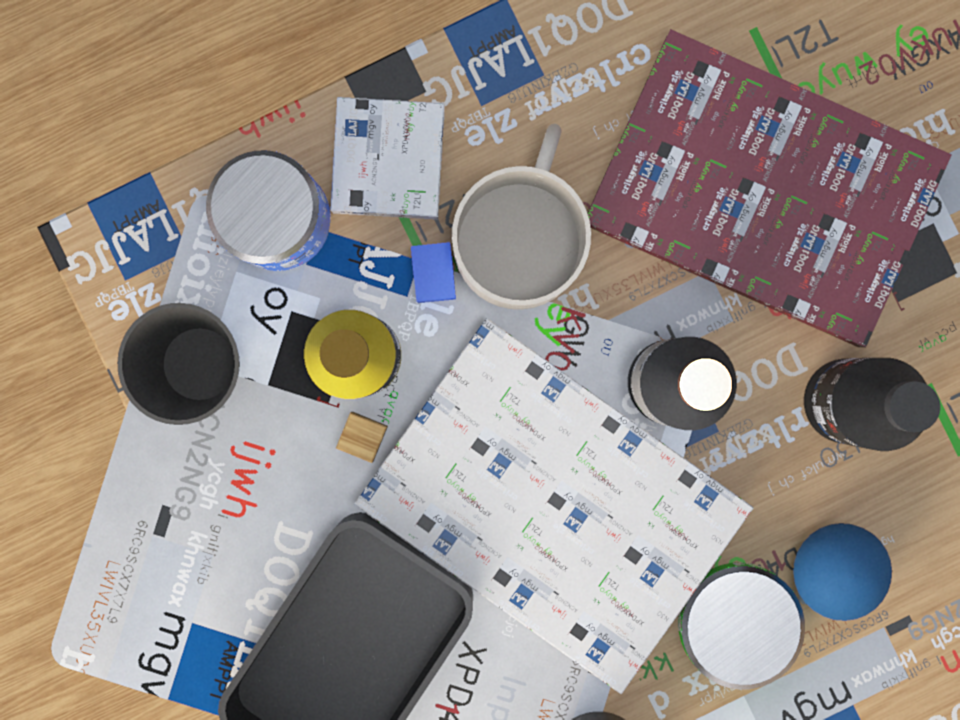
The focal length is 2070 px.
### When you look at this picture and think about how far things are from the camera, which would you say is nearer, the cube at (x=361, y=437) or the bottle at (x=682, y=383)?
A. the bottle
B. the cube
A

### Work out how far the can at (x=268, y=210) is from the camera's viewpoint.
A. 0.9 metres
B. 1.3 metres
B

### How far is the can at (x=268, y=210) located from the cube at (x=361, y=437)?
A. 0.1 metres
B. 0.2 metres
B

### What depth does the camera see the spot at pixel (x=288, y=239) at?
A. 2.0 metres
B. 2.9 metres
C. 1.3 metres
C

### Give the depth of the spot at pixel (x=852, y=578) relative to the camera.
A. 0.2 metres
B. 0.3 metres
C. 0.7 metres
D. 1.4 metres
D

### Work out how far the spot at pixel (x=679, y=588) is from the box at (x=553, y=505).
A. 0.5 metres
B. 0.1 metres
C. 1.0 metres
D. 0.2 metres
B

